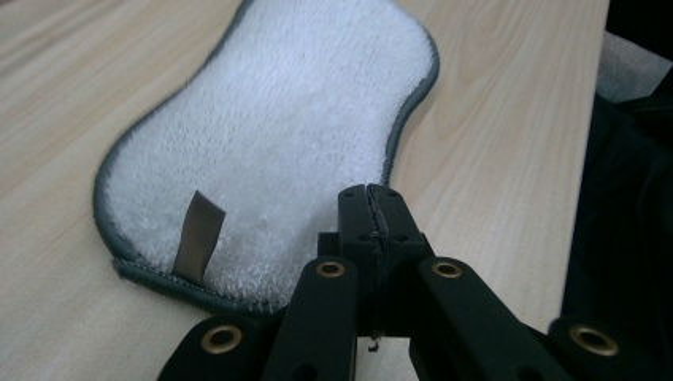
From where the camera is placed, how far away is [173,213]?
121 millimetres

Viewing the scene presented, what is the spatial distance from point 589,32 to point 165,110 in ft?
0.872

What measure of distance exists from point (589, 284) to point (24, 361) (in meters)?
0.292

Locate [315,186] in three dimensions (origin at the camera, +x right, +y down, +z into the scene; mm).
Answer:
(-8, -1, 120)

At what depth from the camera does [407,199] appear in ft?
0.467

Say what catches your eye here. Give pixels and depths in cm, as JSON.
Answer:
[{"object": "small tan loop tag", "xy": [199, 235], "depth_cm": 9.6}]

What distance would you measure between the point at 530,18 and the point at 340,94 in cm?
15.8

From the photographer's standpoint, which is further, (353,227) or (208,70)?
(208,70)

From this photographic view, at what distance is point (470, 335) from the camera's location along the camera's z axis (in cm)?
5.3

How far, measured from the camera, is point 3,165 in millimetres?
119

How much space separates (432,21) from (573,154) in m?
0.108

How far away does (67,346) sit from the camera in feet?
0.323

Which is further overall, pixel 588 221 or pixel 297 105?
pixel 588 221

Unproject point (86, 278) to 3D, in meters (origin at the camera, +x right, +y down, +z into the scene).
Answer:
(-0.078, 0.028, 0.107)

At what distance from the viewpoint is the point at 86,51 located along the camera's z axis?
0.484 ft

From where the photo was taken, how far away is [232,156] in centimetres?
13.5

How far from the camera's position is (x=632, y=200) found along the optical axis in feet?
0.815

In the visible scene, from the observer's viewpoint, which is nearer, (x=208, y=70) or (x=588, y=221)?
(x=208, y=70)
